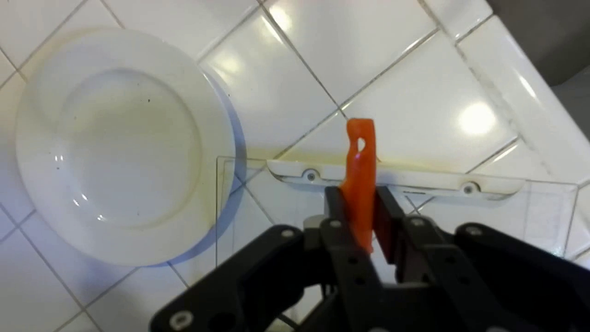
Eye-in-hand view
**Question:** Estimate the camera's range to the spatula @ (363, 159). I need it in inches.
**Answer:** 6 in.

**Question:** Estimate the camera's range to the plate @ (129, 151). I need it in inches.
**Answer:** 12 in.

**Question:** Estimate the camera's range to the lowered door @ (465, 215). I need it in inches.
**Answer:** 12 in.

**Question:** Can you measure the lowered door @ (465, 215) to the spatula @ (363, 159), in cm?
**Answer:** 18 cm.

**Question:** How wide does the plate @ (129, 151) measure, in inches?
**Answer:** 8 in.

